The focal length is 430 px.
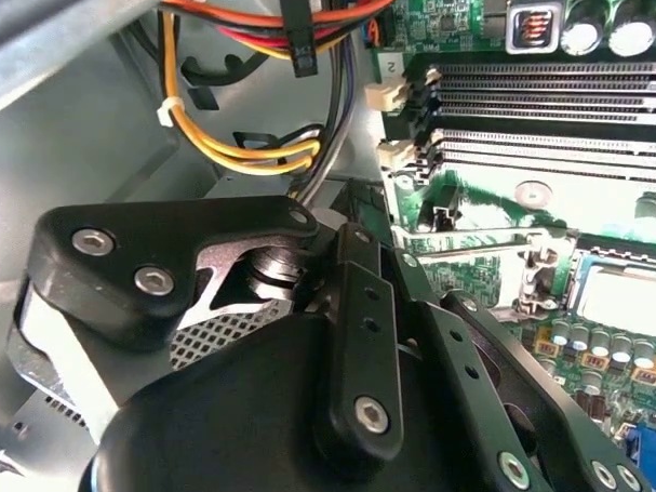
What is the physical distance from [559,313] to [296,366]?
0.465 ft

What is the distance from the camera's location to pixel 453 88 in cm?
12.0

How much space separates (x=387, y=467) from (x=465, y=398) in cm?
2.0

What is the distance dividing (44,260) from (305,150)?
0.081 metres

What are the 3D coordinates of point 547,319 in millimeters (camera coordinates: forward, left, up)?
(186, -95, -32)

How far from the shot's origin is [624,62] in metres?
0.097

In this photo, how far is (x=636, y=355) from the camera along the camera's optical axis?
169mm

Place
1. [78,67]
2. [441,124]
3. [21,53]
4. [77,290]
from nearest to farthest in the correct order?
[21,53] < [77,290] < [441,124] < [78,67]

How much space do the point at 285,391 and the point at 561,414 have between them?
0.062 meters

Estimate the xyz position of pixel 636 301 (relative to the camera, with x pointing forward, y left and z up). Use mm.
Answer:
(146, -105, -19)

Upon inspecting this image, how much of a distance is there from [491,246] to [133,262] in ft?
0.426

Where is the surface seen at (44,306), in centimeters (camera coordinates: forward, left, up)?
(7.1, 4.8, -1.0)

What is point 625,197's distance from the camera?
129 mm

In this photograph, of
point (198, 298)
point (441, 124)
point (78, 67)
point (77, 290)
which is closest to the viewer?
point (77, 290)

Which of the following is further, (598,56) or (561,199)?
(561,199)

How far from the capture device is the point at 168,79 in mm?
118

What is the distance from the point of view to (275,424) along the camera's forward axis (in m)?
0.065

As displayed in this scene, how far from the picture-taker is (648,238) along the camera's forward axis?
0.443 ft

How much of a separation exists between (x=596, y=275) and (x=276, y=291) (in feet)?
0.360

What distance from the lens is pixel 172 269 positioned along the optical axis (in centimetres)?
7.9

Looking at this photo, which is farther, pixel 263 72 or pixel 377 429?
pixel 263 72

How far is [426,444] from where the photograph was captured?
0.073 meters

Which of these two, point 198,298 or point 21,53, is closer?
point 21,53
